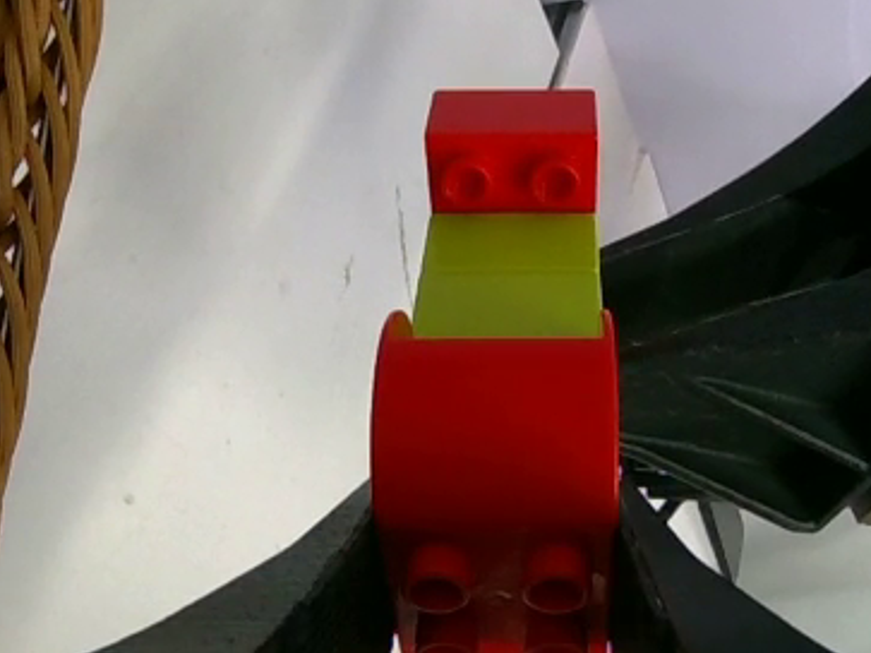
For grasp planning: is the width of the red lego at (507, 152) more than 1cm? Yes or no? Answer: yes
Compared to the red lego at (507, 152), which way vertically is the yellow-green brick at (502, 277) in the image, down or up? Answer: down
